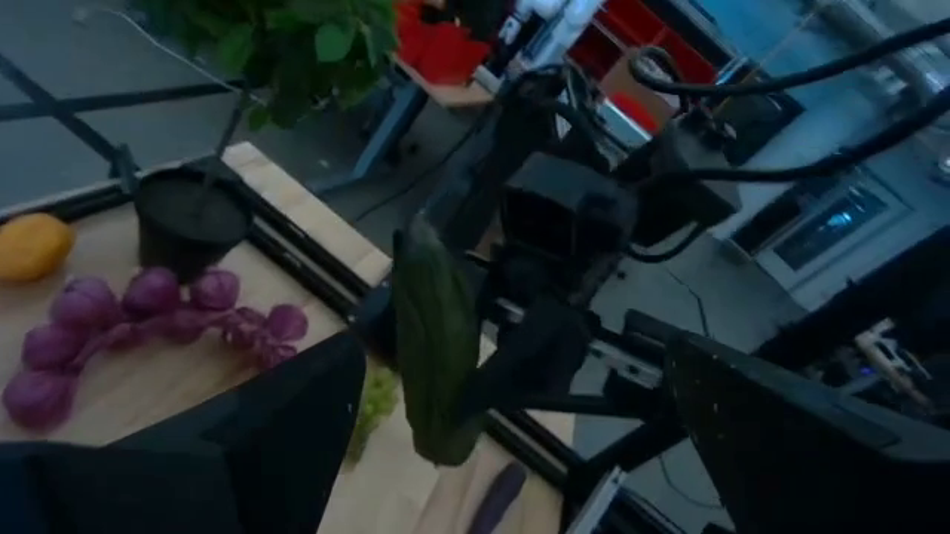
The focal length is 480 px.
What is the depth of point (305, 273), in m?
0.701
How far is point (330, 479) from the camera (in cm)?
8.7
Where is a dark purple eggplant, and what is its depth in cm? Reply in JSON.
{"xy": [506, 487], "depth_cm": 65.1}
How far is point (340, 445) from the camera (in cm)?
9.2
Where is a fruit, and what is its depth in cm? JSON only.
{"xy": [37, 238], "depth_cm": 46.6}
